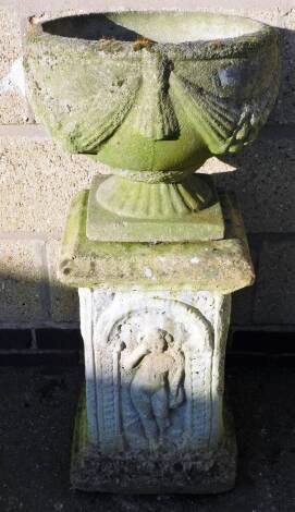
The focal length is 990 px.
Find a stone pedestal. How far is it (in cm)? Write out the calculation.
Position in the image: (154, 357)
Edge pixels: (154, 490), (156, 244)
Size in the image = √((156 − 154)² + (490 − 244)²) = 246 px
Actual size ≈ 40.5 cm
Distance from the camera = focal length × actual size ÷ size in the image = 990 × 40.5 ÷ 246 = 163.0 cm
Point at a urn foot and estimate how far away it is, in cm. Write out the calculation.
Position in the image: (154, 210)
Edge pixels: (87, 209), (221, 211)
Size in the image = √((221 − 87)² + (211 − 209)²) = 134 px
Actual size ≈ 21.2 cm
Distance from the camera = focal length × actual size ÷ size in the image = 990 × 21.2 ÷ 134 = 156.6 cm
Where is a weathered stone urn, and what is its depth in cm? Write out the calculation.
Position in the image: (152, 231)
Edge pixels: (152, 12), (156, 489)
Size in the image = √((156 − 152)² + (489 − 12)²) = 477 px
Actual size ≈ 74.8 cm
Distance from the camera = focal length × actual size ÷ size in the image = 990 × 74.8 ÷ 477 = 155.2 cm
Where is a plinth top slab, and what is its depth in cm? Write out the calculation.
Position in the image: (155, 258)
Edge pixels: (61, 254), (250, 263)
Size in the image = √((250 − 61)² + (263 − 254)²) = 189 px
Actual size ≈ 29.1 cm
Distance from the camera = focal length × actual size ÷ size in the image = 990 × 29.1 ÷ 189 = 152.4 cm
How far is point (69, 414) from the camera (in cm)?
192.6
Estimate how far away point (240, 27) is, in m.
1.539
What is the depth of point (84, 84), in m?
1.377
